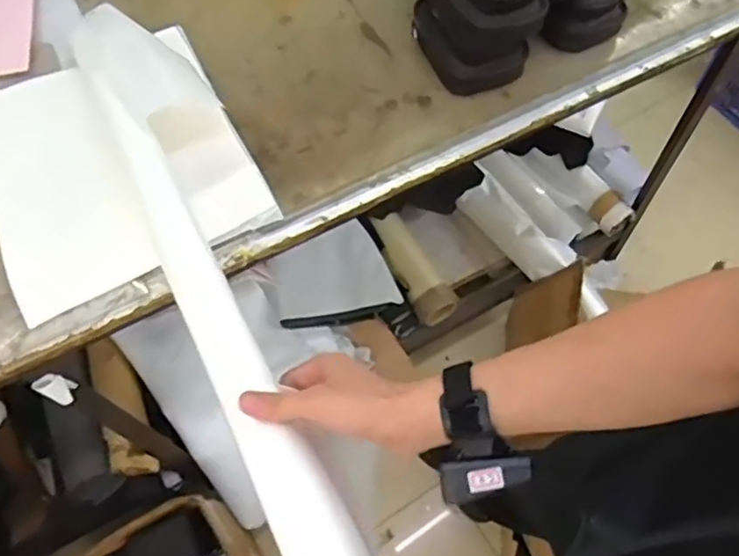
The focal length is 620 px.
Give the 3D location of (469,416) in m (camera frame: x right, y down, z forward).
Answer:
(0.073, 0.101, 0.449)

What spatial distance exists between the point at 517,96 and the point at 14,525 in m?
1.270

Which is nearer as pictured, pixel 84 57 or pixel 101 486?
pixel 84 57

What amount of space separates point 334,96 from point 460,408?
595mm

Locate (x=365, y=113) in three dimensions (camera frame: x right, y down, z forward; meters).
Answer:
(-0.005, -0.234, 0.889)

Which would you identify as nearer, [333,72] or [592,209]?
[333,72]

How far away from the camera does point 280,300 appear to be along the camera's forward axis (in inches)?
51.79

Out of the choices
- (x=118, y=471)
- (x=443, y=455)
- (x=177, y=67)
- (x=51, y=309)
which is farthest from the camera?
(x=118, y=471)

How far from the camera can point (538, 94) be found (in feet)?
2.992

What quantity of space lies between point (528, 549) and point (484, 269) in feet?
2.101

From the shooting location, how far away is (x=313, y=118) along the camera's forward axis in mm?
887

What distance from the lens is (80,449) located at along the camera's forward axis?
118.0cm

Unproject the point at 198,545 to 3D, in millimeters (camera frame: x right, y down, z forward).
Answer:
(-309, 484, 1162)

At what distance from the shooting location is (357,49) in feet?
3.128

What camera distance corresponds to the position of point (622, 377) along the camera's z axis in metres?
0.409

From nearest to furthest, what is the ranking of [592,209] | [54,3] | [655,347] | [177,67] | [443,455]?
[655,347], [443,455], [177,67], [54,3], [592,209]

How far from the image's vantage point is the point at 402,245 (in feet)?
4.894

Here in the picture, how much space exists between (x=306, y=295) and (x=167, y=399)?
0.334 meters

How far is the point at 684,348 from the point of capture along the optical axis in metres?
0.389

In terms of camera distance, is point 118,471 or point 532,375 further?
point 118,471

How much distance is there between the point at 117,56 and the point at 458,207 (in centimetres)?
88.4

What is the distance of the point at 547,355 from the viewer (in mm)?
435

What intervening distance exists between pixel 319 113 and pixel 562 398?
59.9 cm
